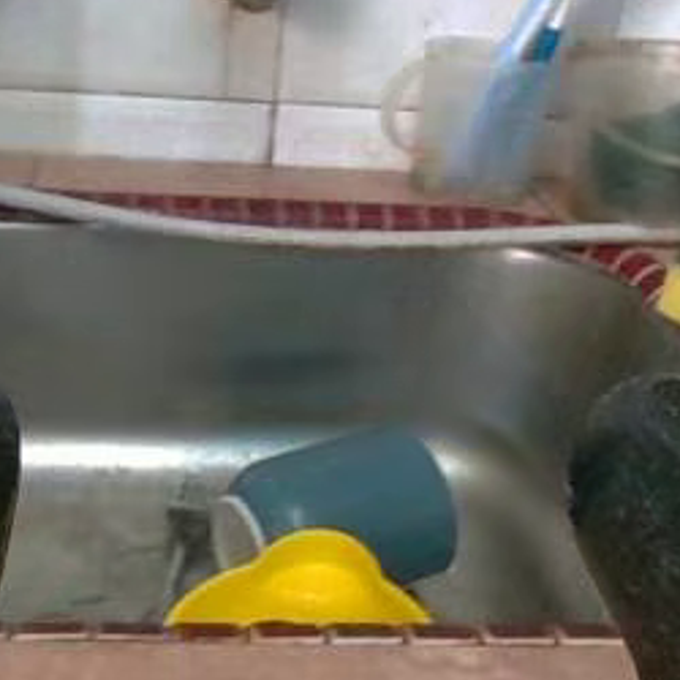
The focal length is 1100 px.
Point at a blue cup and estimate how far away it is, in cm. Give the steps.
Location: (344, 501)
Edge pixels: (253, 462), (459, 525)
Span in pixels = sqrt((459 - 253)^2 + (525 - 462)^2) = 215 px
Actual span ≈ 9.7 cm
Depth = focal length * actual span / span in pixels = 1100 * 9.7 / 215 = 49.6 cm
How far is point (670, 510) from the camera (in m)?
0.086
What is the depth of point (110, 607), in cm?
51.6
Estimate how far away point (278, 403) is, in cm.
59.4
